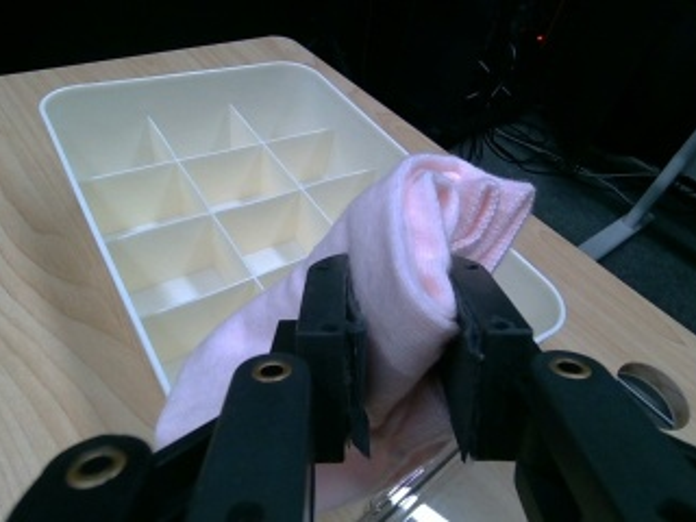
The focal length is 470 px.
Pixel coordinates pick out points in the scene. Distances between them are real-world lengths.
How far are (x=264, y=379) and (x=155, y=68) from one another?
0.509 meters

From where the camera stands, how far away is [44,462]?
8.90 inches

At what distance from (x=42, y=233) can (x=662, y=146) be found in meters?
1.908

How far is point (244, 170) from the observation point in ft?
1.146

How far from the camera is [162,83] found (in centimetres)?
33.4

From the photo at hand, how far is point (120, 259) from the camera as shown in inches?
10.77

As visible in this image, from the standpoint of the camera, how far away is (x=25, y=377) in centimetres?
25.1

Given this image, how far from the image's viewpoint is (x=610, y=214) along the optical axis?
5.250 feet

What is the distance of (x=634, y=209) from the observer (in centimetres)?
151.0

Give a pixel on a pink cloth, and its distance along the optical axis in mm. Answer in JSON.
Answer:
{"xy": [416, 255], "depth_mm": 89}

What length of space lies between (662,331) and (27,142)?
519 millimetres

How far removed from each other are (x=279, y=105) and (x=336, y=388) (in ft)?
1.167

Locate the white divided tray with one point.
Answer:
(218, 196)

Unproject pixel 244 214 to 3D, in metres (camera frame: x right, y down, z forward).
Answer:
(-0.065, -0.030, 0.301)

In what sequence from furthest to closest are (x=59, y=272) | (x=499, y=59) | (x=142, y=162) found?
(x=499, y=59) → (x=142, y=162) → (x=59, y=272)

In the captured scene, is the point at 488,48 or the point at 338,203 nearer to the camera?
the point at 338,203

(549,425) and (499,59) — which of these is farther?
(499,59)

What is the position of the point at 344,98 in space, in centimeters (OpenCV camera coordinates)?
(-0.2, -12.2, 35.5)

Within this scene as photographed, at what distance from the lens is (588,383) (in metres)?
0.063
